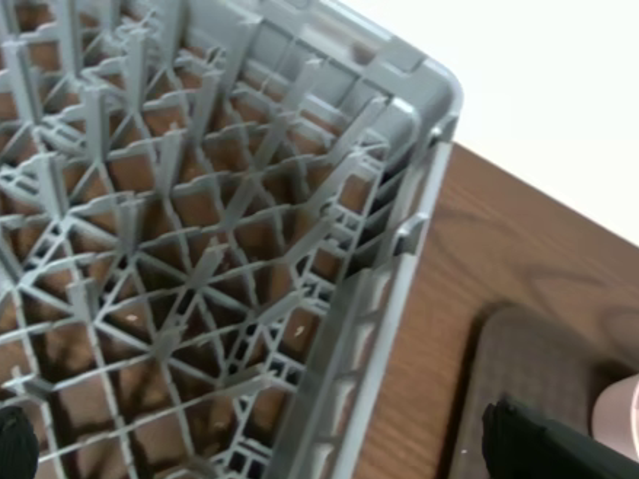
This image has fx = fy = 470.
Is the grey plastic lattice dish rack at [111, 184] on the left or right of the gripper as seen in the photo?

Left.

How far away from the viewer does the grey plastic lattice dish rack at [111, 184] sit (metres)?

~0.349 m.

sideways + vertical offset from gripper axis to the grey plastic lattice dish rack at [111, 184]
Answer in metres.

Left by 0.104 m; down by 0.029 m.

